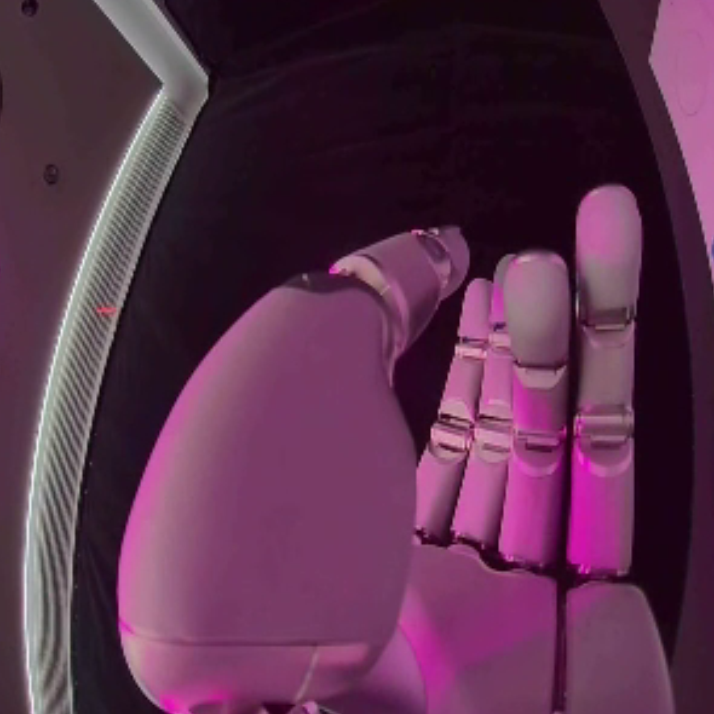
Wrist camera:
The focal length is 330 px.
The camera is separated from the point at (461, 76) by 83.5 cm.
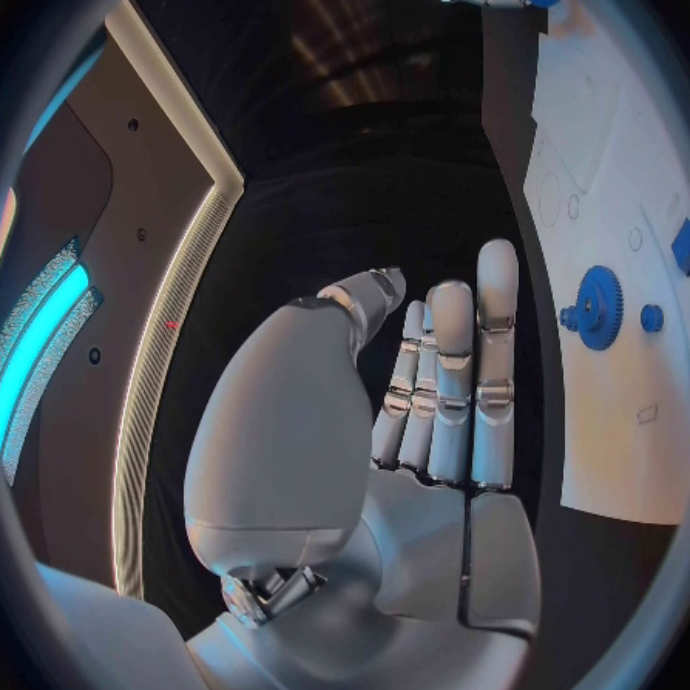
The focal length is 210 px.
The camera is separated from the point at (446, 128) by 93.3 cm.
